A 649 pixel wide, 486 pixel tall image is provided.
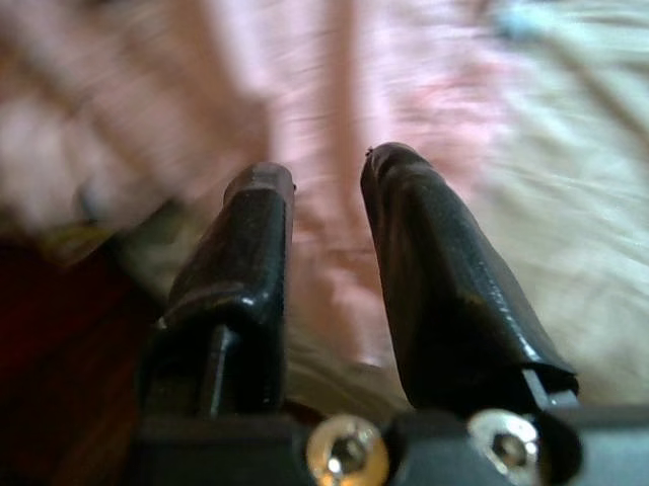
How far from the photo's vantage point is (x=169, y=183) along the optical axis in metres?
0.258

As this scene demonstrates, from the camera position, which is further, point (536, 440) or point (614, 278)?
point (614, 278)

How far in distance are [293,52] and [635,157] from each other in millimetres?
277

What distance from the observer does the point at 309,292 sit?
0.263 meters

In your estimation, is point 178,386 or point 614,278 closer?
point 178,386

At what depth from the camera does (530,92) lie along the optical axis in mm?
338

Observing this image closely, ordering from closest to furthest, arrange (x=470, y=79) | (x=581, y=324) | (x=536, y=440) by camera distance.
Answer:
(x=536, y=440) → (x=581, y=324) → (x=470, y=79)

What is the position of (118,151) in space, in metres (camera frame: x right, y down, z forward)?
(-0.126, -0.055, 0.250)

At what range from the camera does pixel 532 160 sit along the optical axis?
0.984 feet

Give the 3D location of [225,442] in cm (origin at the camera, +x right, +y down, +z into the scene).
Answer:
(-1.3, 2.7, 5.3)

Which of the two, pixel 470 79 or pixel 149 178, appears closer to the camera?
pixel 149 178

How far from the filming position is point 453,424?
0.191 feet

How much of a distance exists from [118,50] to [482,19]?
283mm

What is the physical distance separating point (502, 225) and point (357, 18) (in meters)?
0.180

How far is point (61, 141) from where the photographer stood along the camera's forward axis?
0.808 feet

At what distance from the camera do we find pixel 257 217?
0.070 metres

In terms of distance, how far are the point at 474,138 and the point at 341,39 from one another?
11.6cm

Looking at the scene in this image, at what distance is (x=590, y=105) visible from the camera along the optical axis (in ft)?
1.142

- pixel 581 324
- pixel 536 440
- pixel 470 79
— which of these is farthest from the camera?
pixel 470 79

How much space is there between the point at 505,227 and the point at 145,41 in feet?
0.846

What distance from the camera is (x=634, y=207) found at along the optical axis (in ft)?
0.944

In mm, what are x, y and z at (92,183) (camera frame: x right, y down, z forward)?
(-140, -34, 247)

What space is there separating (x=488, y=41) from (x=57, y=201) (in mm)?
341
